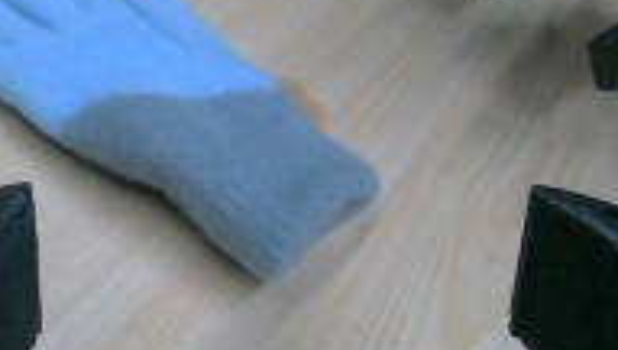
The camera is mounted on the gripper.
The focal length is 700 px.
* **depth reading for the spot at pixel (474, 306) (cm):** 20.0
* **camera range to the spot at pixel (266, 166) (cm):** 17.7
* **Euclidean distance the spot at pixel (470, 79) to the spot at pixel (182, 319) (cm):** 16.3
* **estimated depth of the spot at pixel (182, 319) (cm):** 16.2
